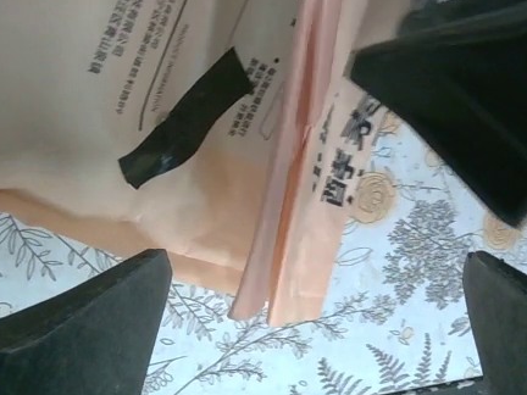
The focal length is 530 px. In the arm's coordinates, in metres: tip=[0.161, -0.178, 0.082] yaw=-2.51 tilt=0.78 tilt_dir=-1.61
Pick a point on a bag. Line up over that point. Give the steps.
Bag: at (32, 24)
Where the gripper would land: (227, 200)
Offset right in the picture ≈ -0.061 m
Offset up in the picture ≈ 0.063 m
Picture right, in the arm's axes = (cos(yaw), sin(yaw)) = (cos(-2.51), sin(-2.51)) = (-0.807, -0.590)
Picture up, in the arm's axes = (-sin(yaw), cos(yaw)) = (0.590, -0.807)
Move = offset right * picture right + offset up * picture up = -0.061 * (-0.807, -0.590) + 0.063 * (0.590, -0.807) = (0.086, -0.015) m
Goal = tip + move = (0.161, -0.178) + (0.086, -0.015) = (0.247, -0.193) m
Distance to move = sqrt(0.086^2 + (-0.015)^2) = 0.087 m
Lined up before moving (within 0.02 m)? 0.087 >= 0.02, so no
